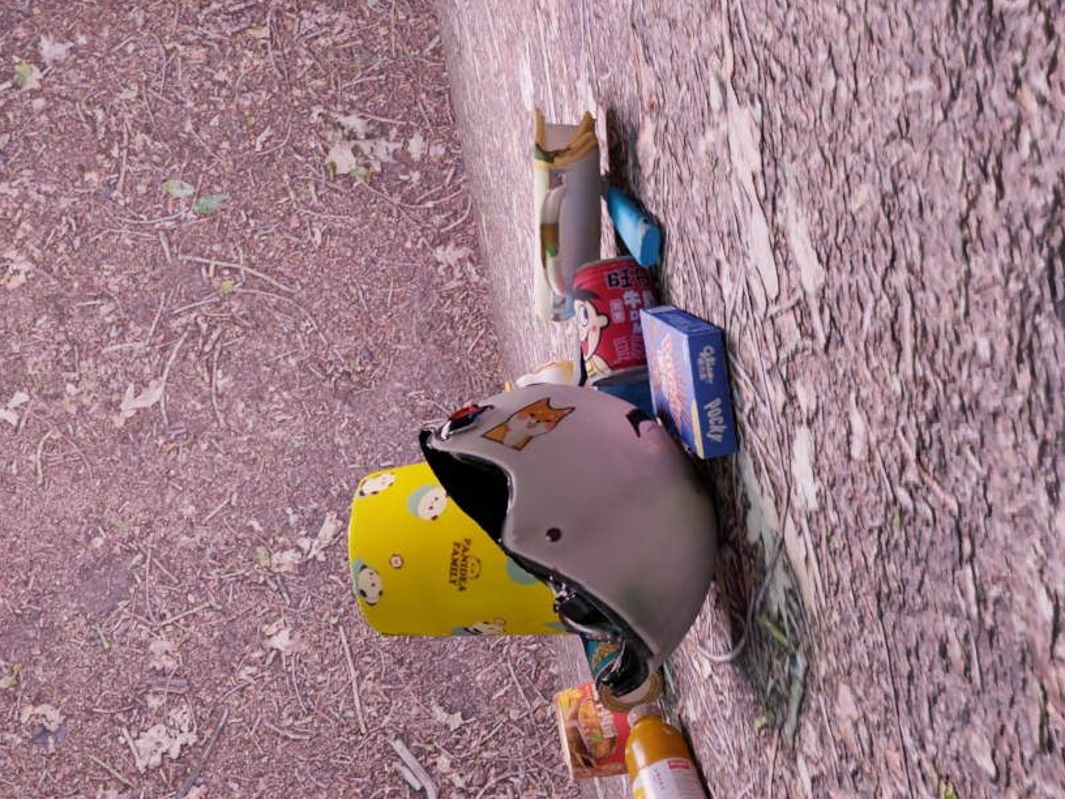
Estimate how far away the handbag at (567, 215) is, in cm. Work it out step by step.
Edge pixels: (567, 124), (567, 319)
Actual span ≈ 16.7 cm
Span in pixels = 319 - 124 = 195 px
Focal length ≈ 1200 px
Distance = focal length · actual span / span in pixels = 1200 · 16.7 / 195 = 102.8 cm
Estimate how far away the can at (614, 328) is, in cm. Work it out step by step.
Edge pixels: (614, 258), (614, 384)
Actual span ≈ 10.1 cm
Span in pixels = 384 - 258 = 126 px
Distance = focal length · actual span / span in pixels = 1200 · 10.1 / 126 = 96.2 cm
